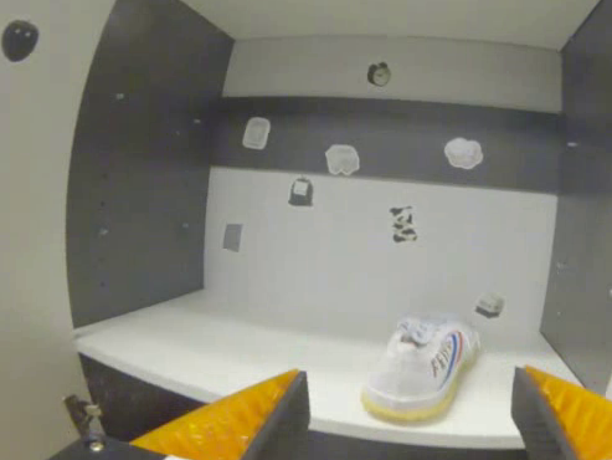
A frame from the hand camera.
Measured in 3D, the distance from the surface at (387,40) to the surface at (81,85) is 416 mm.
Along the camera's viewing axis, the surface at (242,158) is 587 mm out.
Along the camera's viewing axis, the surface at (490,123) is 466 mm out.
